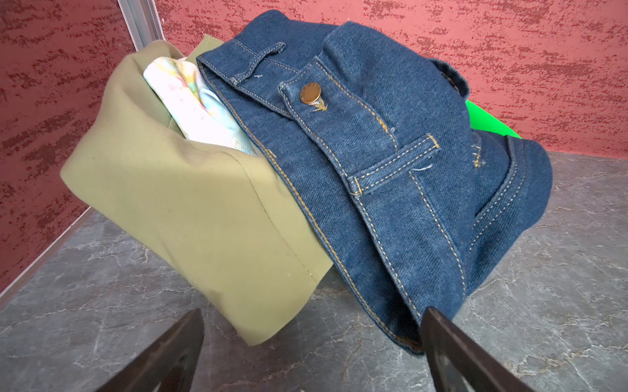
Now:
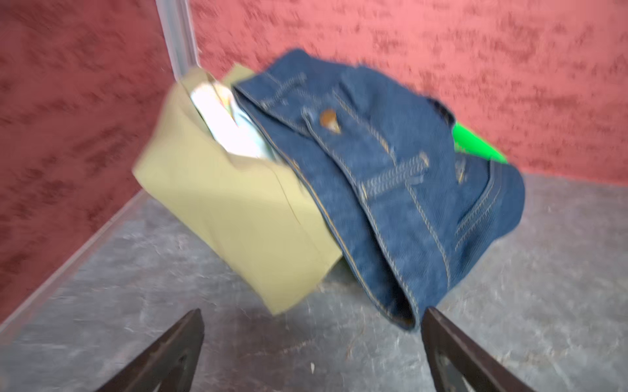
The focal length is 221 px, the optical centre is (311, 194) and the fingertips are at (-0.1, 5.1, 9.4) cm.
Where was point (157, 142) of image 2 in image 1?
[90, 132]
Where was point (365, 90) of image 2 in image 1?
[357, 55]
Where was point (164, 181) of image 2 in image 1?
[97, 180]
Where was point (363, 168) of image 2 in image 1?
[356, 155]
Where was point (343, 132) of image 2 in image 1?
[330, 110]
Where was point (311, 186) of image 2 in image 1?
[291, 181]
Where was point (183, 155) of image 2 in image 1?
[119, 148]
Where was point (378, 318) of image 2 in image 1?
[378, 330]
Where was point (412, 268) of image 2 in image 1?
[421, 281]
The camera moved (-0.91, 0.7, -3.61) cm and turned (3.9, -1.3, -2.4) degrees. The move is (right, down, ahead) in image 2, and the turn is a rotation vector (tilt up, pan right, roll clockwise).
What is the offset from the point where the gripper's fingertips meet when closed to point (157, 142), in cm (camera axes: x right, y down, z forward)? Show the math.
Same point in image 1: (90, 132)
Lens distortion: small
With the camera's turn undone = (90, 132) rotated by (-3.9, 1.3, 2.4) degrees = (106, 140)
Shift in x = 106 - 157 = -51 px
Pixels from centre = 106 - 311 = -205 px
Depth = (focal length · move right - pixels from centre · move ahead) / shift = (221 · (-0.91) - (-205) · (-3.61)) / (-51) = (-201.11 - 740.05) / (-51) = -941.16 / (-51) = 18.5 cm
Right of the camera ≈ -12.9 cm
Down from the camera ≈ -4.1 cm
Offset = (right, down, depth) - fingertips = (-12.9, -4.1, 18.5) - (-0.1, 5.1, 9.4) = (-12.8, -9.2, 9.1) cm
Would closing now pinch that exact spot? no
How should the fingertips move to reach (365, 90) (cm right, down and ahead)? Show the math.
Same point in image 1: (357, 55)
Lens distortion: small
With the camera's turn undone = (357, 55) rotated by (-3.9, 1.3, 2.4) degrees = (366, 77)
Shift in y = 77 - 90 = -13 px
Pixels from centre = 77 - 194 = -117 px
Depth = (focal length · move down - pixels from centre · move ahead) / shift = (221 · 0.7 - (-117) · (-3.61)) / (-13) = (154.7 - 422.37) / (-13) = -267.67 / (-13) = 20.6 cm
Right of the camera ≈ 5.0 cm
Down from the camera ≈ -9.0 cm
Offset = (right, down, depth) - fingertips = (5.0, -9.0, 20.6) - (-0.1, 5.1, 9.4) = (5.1, -14.1, 11.2) cm
Would closing now pinch that exact spot? no
